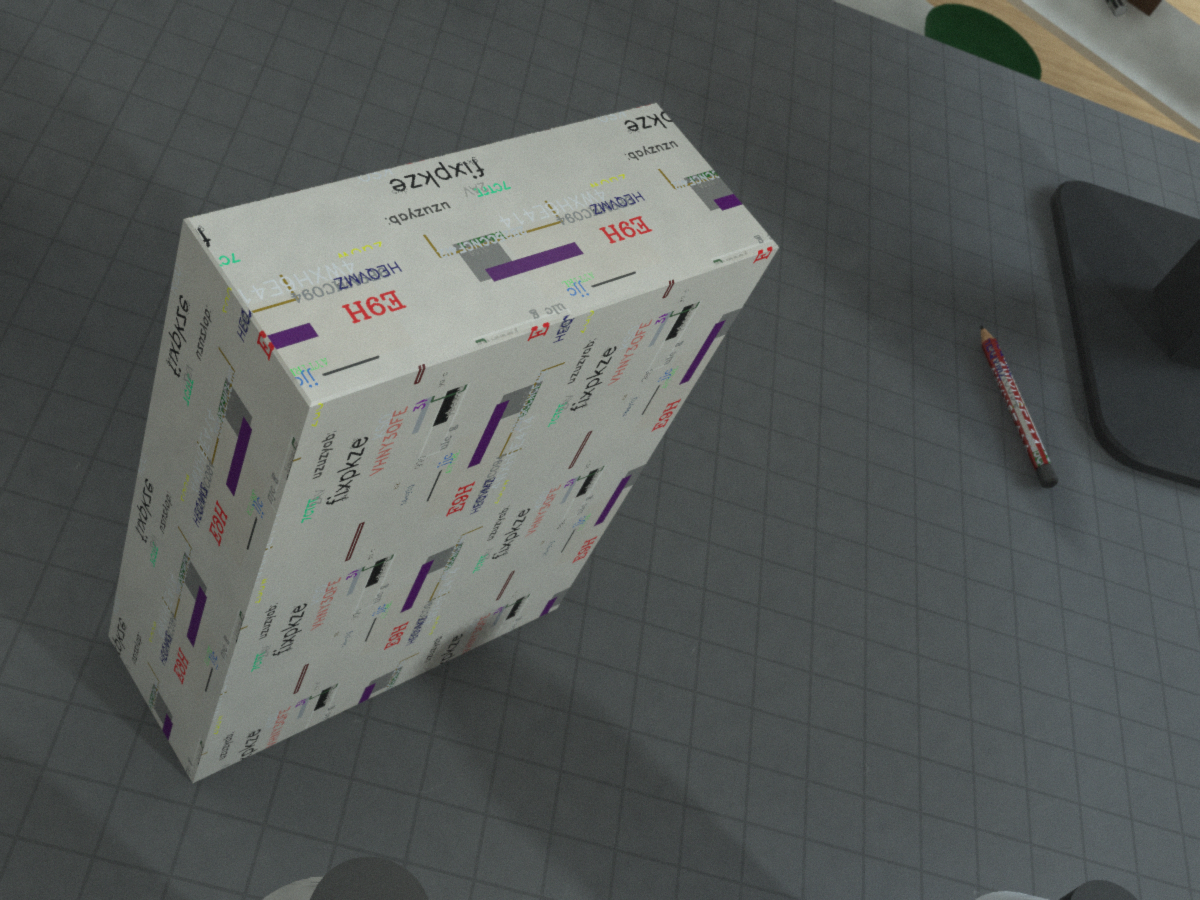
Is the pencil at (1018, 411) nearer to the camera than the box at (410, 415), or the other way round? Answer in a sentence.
That would be the box.
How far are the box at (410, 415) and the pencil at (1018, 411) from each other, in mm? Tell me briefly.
Best guess: 465 mm.
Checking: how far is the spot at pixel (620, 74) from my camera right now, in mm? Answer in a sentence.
That's 852 mm.
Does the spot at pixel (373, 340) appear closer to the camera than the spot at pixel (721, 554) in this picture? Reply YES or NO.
YES
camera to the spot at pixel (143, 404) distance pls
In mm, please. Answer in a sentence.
It's about 618 mm away.
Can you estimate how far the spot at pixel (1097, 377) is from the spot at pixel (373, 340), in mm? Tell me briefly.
Best guess: 541 mm.
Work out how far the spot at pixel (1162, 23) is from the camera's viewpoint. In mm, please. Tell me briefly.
About 2012 mm from the camera.
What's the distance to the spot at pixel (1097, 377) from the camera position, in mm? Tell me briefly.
About 819 mm from the camera.
